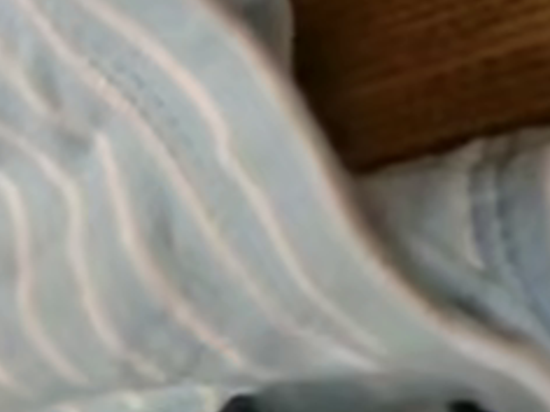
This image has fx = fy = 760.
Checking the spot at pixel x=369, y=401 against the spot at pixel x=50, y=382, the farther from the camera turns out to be the spot at pixel x=50, y=382.
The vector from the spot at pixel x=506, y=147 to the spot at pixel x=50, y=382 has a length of 71 mm.
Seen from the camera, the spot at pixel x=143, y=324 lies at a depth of 102 mm.
